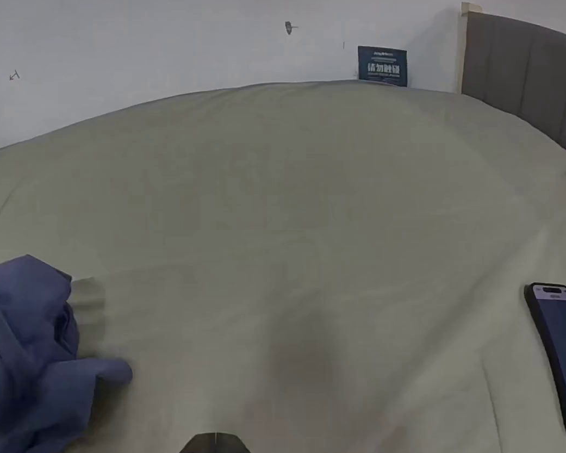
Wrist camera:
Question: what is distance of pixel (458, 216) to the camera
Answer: In this image, the depth of pixel (458, 216) is roughly 0.329 meters.

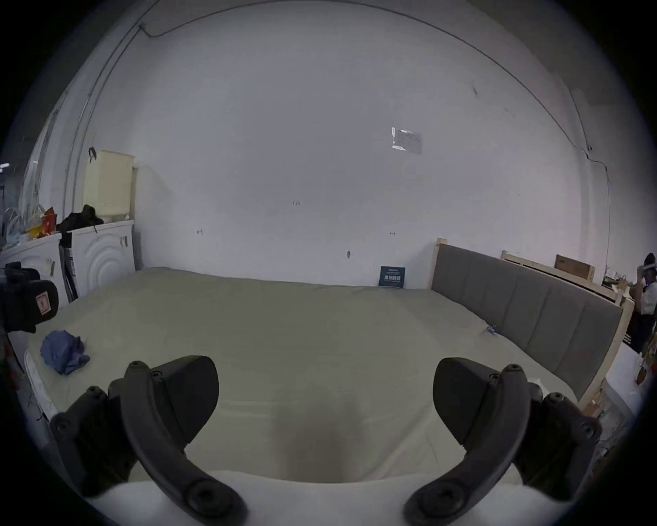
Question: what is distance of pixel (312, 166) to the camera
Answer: In this image, the depth of pixel (312, 166) is roughly 1.062 meters.

